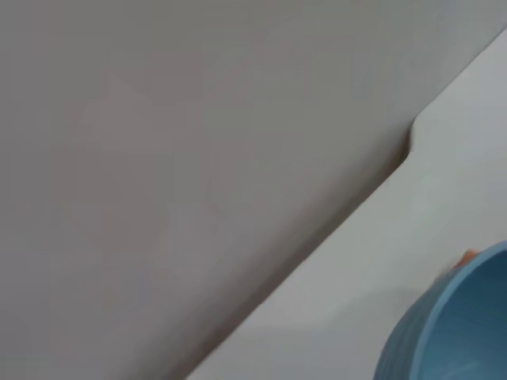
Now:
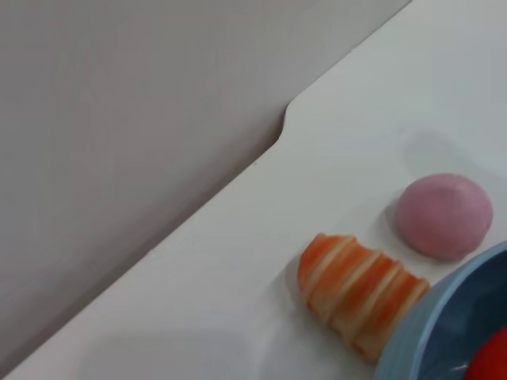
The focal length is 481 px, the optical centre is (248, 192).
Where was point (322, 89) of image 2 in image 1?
[450, 99]
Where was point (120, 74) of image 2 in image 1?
[270, 115]
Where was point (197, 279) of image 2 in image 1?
[343, 298]
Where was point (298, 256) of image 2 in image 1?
[443, 274]
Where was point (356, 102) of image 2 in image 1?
[490, 109]
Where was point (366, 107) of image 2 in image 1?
[501, 114]
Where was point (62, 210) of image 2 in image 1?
[222, 239]
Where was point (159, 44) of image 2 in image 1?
[301, 84]
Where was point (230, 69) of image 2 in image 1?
[361, 94]
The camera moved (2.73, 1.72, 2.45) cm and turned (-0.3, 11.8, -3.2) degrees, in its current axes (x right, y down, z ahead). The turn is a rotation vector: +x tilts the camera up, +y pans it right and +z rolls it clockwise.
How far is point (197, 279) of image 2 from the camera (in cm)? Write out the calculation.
In image 1: (343, 298)
Lens distortion: small
With the camera's turn undone = (343, 298) rotated by (0.3, -11.8, 3.2) degrees = (237, 296)
Disparity in x = 237 − 197 = 40 px
Pixels from centre = 237 − 248 = -11 px
Depth = (focal length × move right − pixels from centre × move ahead) ÷ disparity = (481 × 2.73 − (-11) × 2.45) ÷ 40 = (1313.13 − (-26.95)) ÷ 40 = 1340.08 ÷ 40 = 33.5 cm
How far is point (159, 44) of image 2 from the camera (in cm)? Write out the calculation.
In image 1: (301, 84)
Lens distortion: small
With the camera's turn undone = (301, 84) rotated by (0.3, -11.8, 3.2) degrees = (208, 82)
Disparity in x = 208 − 159 = 49 px
Pixels from centre = 208 − 248 = -40 px
Depth = (focal length × move right − pixels from centre × move ahead) ÷ disparity = (481 × 2.73 − (-40) × 2.45) ÷ 49 = (1313.13 − (-98)) ÷ 49 = 1411.13 ÷ 49 = 28.8 cm
